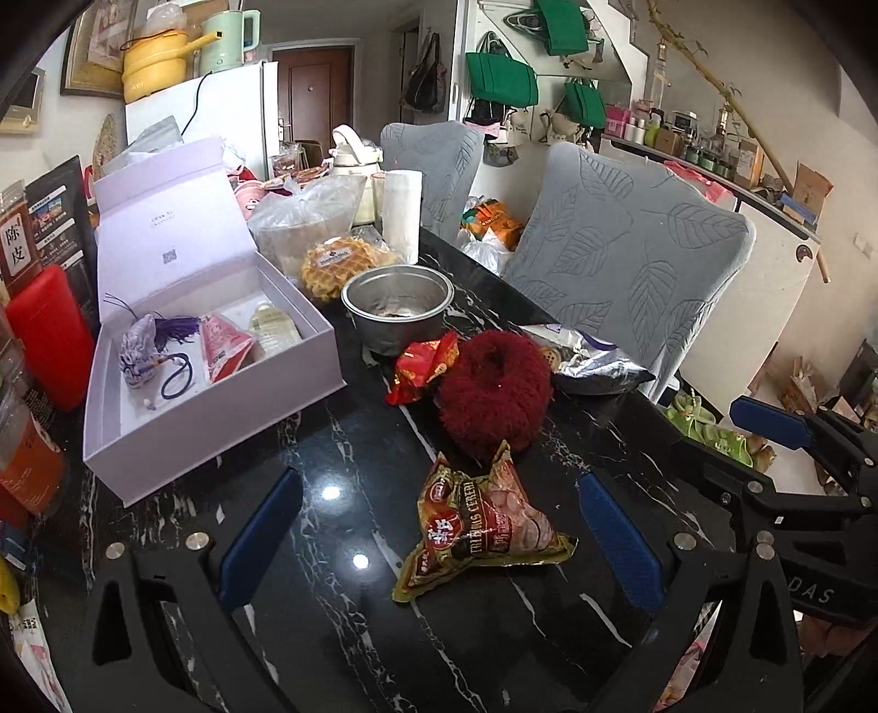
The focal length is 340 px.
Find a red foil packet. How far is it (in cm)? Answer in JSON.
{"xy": [423, 365], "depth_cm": 23.4}
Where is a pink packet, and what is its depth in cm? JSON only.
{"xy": [223, 349], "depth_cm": 27.0}
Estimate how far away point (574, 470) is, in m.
0.22
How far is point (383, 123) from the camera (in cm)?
259.4
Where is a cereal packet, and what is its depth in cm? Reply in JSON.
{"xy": [483, 530], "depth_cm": 14.3}
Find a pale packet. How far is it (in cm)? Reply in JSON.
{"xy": [275, 324], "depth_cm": 29.8}
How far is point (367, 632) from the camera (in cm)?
13.7
